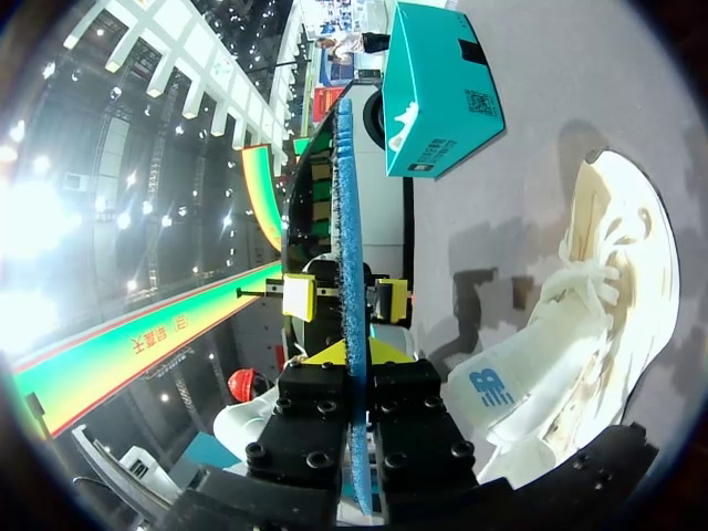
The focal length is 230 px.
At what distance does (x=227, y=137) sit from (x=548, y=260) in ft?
24.622

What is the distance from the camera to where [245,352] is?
6104 millimetres

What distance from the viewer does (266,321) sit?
20.321 ft

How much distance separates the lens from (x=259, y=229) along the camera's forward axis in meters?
6.801

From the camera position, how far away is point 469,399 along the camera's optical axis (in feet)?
0.298

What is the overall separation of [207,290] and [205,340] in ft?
4.468

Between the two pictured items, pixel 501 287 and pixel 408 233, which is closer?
pixel 501 287

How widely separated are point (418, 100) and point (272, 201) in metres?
6.612

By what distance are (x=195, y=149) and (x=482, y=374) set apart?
6.629 meters

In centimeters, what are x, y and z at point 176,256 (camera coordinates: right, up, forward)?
(-423.7, -3.8, 425.5)

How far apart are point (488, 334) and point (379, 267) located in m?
2.270

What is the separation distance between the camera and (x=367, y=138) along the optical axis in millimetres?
2502

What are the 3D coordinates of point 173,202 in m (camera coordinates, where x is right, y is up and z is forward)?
(-4.245, 1.177, 4.037)

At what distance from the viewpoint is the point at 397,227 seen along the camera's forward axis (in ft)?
8.562

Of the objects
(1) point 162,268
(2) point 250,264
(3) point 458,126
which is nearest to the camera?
(3) point 458,126

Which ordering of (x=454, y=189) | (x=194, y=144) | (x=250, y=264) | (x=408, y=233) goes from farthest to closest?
(x=250, y=264), (x=194, y=144), (x=408, y=233), (x=454, y=189)

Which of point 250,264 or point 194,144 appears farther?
point 250,264

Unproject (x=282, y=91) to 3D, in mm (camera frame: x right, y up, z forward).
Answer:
(-2600, 5569, 6295)

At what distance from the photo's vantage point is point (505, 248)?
11.94 inches

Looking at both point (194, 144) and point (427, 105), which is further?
point (194, 144)

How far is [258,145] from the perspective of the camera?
238.27 inches

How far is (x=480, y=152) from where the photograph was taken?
1.147 ft

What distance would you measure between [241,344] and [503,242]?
7.433m
